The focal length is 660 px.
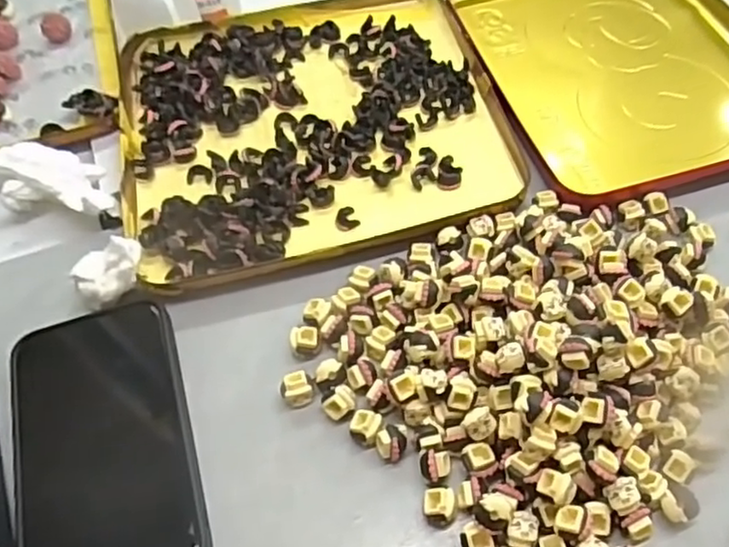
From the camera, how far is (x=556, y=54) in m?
0.489

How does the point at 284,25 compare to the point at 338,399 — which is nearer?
the point at 338,399

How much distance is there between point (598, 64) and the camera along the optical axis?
18.74 inches

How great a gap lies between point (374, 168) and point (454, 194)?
54 millimetres

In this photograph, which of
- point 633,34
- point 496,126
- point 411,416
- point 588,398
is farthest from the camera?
point 633,34

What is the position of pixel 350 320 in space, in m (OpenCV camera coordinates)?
(-0.006, 0.025, 0.361)

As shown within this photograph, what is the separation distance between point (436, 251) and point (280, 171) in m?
0.116

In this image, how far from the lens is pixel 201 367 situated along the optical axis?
0.371m

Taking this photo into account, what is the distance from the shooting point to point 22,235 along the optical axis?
0.457 metres

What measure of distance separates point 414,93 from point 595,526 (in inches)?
12.30

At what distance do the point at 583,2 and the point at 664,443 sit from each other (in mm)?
377

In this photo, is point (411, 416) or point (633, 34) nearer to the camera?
point (411, 416)

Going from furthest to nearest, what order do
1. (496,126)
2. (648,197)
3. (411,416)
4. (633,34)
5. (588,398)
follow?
(633,34), (496,126), (648,197), (411,416), (588,398)

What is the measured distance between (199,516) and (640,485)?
0.203 meters

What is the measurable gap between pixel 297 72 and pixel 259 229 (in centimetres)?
15.3

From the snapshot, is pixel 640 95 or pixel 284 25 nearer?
pixel 640 95

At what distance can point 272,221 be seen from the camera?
410 millimetres

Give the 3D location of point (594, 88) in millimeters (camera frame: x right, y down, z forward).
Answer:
(168, -135, 461)

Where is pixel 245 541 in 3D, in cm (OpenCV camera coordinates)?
(-5.2, 12.2, 31.1)

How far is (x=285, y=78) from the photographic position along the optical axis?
1.618 feet

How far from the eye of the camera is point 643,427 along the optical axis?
0.964 feet

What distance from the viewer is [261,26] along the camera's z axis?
523 mm

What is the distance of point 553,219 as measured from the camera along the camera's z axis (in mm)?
383
